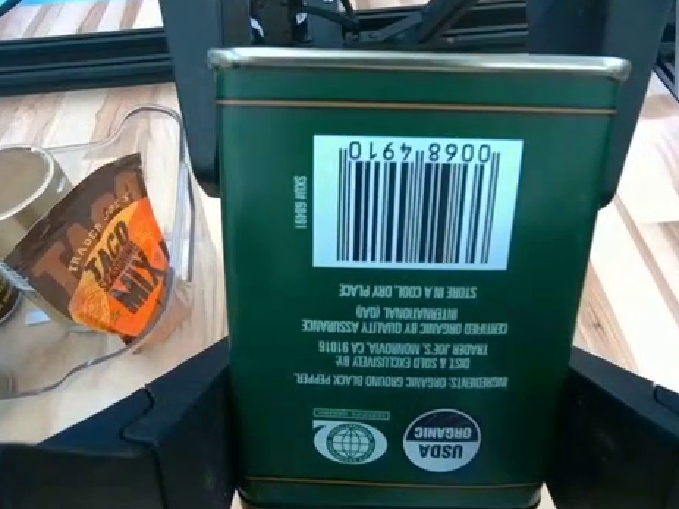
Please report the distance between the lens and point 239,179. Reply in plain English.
It's about 2.6 inches away.

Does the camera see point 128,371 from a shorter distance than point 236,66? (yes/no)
No.

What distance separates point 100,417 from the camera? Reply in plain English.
2.5 inches from the camera.

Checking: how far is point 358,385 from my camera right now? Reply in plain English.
I'd estimate 3.0 inches.

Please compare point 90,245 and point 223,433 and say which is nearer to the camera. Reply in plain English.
point 223,433

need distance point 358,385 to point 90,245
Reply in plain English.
Roughly 8.1 inches in a straight line.

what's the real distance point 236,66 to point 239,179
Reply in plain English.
approx 0.6 inches

